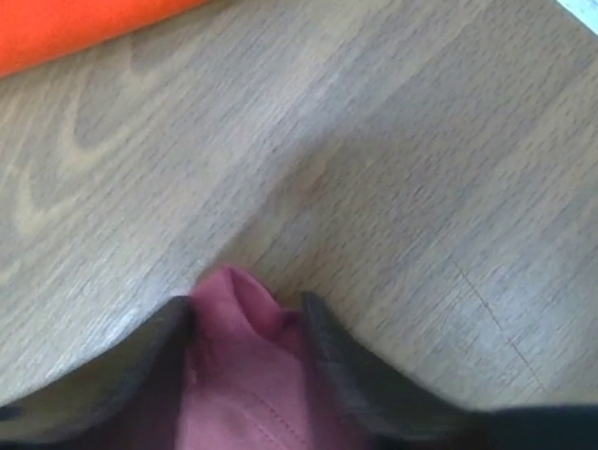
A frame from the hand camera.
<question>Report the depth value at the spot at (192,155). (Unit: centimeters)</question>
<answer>Its depth is about 15.2 cm.</answer>
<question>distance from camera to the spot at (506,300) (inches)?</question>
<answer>Looks like 5.8 in.</answer>
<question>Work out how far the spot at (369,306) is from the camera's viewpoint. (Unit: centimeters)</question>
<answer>Depth: 15.1 cm.</answer>
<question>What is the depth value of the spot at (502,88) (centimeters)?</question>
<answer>14.5 cm or so.</answer>
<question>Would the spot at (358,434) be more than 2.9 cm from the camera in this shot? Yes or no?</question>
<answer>Yes.</answer>
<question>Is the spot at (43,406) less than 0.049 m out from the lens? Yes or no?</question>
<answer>No.</answer>
